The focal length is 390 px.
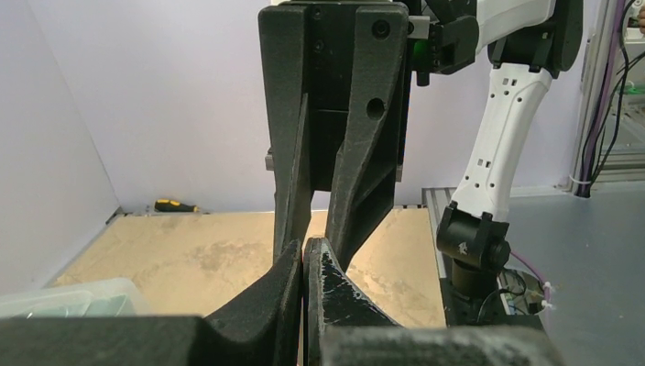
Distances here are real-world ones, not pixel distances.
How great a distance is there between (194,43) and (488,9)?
1.912 feet

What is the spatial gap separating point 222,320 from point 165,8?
2.617 ft

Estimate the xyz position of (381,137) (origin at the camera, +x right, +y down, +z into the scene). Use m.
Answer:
(0.028, -0.022, 0.188)

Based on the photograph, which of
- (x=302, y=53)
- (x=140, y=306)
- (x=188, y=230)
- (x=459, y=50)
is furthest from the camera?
(x=188, y=230)

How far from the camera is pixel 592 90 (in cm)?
67.0

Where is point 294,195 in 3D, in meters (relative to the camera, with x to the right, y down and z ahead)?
(-0.012, 0.005, 0.164)

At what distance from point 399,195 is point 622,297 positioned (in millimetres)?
436

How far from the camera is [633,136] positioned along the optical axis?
0.936 m

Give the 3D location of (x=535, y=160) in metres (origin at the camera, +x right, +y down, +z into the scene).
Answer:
(0.427, -0.046, 0.774)

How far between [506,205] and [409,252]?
229 mm

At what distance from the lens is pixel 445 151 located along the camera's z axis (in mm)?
803

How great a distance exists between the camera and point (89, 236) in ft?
2.900

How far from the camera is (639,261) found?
589 millimetres

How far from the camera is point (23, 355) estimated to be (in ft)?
0.104

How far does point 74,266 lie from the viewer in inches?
30.88

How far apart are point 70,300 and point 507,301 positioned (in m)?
0.534

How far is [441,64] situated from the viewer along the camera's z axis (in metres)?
0.287

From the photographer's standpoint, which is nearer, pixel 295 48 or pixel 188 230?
pixel 295 48

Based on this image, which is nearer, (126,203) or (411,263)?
(411,263)

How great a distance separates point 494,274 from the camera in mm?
532

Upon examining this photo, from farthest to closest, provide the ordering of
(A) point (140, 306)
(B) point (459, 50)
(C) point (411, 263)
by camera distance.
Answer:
(C) point (411, 263) → (A) point (140, 306) → (B) point (459, 50)

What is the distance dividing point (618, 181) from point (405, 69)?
2.660 ft

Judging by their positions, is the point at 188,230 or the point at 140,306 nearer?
the point at 140,306
